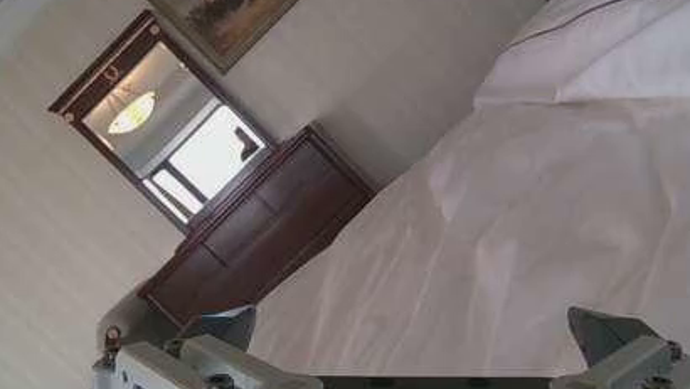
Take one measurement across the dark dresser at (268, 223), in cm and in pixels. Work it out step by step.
True size: about 114.7 cm
Edge pixels: (165, 313), (344, 159)
Size in the image = sqrt((344 - 165)^2 + (313 - 159)^2) = 236 px
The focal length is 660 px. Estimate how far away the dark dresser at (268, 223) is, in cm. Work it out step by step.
Distance from the camera = focal length * true size / size in the image = 660 * 114.7 / 236 = 320.8 cm
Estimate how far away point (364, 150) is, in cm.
363.2
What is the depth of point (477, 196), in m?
0.880
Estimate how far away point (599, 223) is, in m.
0.574
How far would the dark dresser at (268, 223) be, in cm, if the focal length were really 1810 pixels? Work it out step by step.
Distance from the camera = focal length * true size / size in the image = 1810 * 114.7 / 236 = 879.7 cm
